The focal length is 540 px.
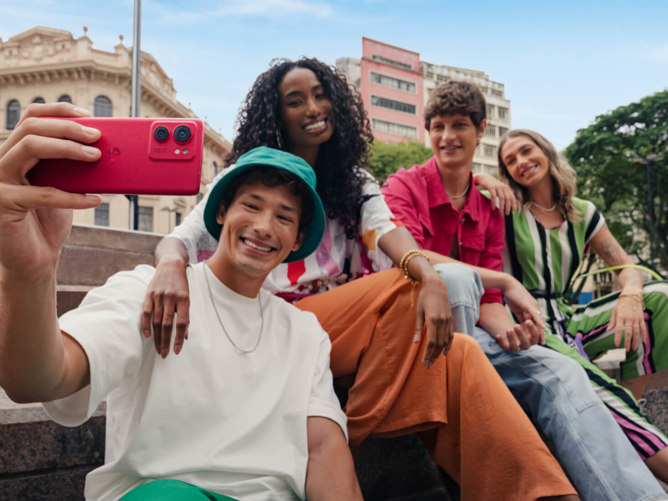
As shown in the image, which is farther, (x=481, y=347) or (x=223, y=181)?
(x=481, y=347)

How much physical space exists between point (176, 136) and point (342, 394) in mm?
1676

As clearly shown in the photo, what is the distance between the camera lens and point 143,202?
32916 mm

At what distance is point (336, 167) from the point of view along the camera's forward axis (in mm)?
2990

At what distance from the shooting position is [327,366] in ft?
6.48

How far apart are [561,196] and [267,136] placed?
196 centimetres

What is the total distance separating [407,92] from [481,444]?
53.0m

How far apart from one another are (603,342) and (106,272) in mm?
4894

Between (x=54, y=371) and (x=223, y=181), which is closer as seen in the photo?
(x=54, y=371)

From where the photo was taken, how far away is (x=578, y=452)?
2177 millimetres

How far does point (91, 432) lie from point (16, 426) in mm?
254

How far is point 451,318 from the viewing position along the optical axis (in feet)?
6.78

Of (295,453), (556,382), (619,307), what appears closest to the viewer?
(295,453)

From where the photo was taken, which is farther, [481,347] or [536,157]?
[536,157]

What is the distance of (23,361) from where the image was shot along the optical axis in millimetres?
1143

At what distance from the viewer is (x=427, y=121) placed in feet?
11.4

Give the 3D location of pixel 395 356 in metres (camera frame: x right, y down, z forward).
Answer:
(0.25, 0.43, 2.20)

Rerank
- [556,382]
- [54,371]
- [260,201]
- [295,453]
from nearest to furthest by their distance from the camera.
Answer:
[54,371]
[295,453]
[260,201]
[556,382]

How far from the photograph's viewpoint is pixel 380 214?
2.75 meters

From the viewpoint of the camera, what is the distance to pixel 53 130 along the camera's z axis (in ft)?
3.48

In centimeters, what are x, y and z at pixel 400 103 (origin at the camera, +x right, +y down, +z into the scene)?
(631, -1388, 5119)

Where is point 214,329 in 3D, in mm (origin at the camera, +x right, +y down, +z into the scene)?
(-400, 264, 1797)

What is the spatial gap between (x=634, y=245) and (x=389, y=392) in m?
29.3
